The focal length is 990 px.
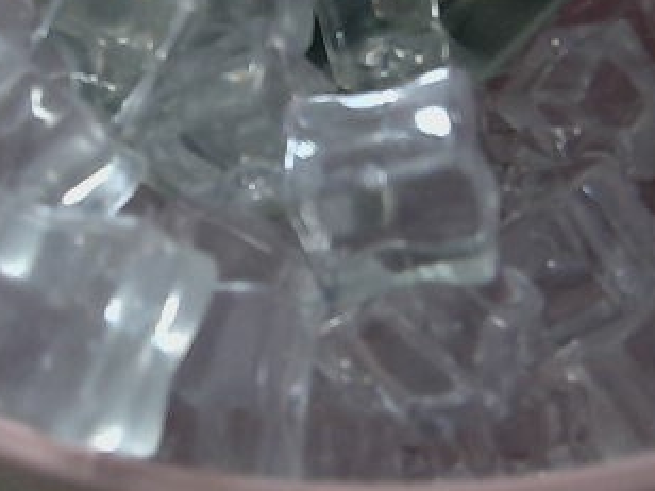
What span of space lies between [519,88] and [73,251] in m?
0.114

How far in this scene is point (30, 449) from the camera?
0.378ft

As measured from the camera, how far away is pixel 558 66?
19.1cm

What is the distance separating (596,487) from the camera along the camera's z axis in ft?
0.380

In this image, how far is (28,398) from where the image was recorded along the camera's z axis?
0.371ft

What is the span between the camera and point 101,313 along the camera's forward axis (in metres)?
0.099

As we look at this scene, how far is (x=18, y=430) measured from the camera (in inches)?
4.56

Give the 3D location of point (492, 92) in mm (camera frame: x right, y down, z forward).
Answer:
(31, -29, 188)

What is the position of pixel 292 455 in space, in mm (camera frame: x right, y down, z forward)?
(-5, 27, 130)

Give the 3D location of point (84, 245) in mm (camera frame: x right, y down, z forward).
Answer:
(-25, 0, 100)

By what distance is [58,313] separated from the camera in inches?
3.89

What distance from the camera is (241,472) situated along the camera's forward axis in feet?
0.412

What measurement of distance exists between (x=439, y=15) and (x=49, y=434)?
0.096 m

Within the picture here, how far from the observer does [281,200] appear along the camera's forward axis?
0.122 metres
